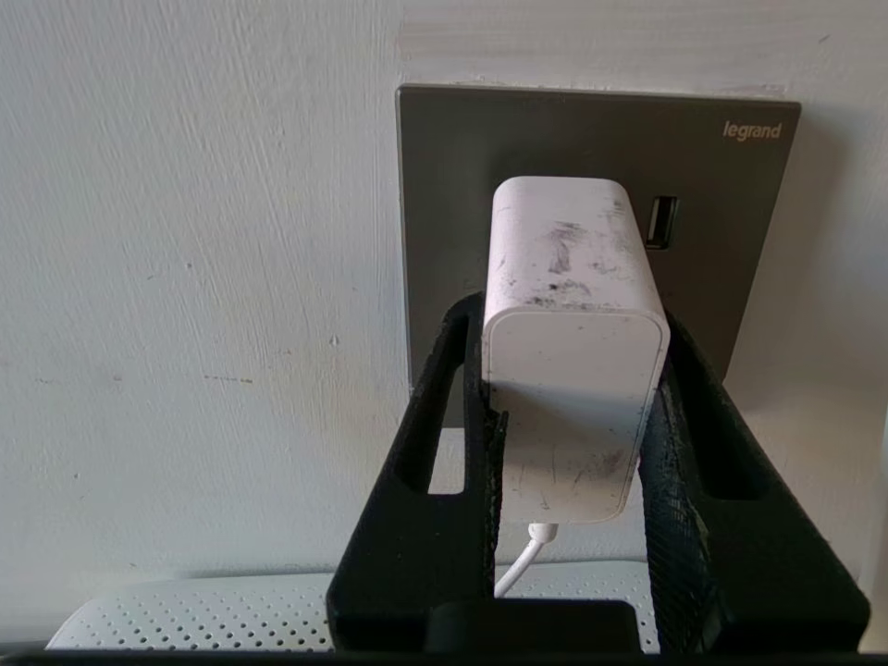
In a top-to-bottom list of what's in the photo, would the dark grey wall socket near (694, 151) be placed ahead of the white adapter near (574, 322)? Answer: yes
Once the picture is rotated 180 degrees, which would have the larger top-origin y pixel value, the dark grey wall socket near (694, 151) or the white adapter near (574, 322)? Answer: the dark grey wall socket
